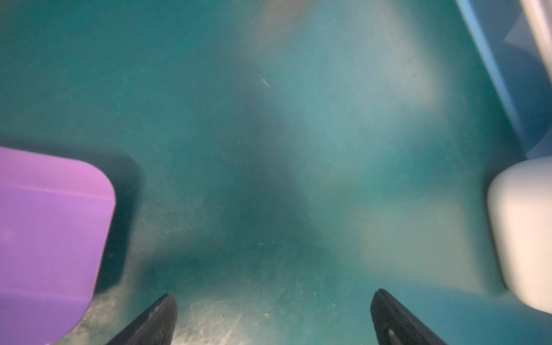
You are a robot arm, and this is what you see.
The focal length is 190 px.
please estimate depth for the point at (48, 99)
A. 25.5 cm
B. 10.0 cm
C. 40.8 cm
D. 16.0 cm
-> B
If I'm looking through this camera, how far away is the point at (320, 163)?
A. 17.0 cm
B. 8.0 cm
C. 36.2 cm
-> A
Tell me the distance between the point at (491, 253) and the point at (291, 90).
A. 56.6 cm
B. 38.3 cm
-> B
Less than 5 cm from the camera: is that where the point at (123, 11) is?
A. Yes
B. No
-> B
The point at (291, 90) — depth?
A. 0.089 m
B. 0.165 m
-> B
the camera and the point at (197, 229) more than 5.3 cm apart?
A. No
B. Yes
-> B
